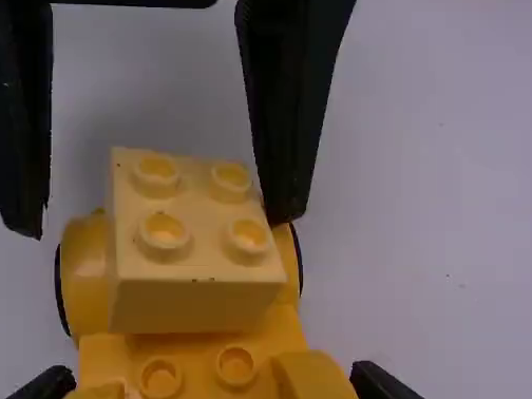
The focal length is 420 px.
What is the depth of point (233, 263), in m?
0.081
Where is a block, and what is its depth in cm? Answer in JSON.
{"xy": [193, 262], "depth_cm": 7.8}
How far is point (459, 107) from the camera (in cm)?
18.7
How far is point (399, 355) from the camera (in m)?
0.112
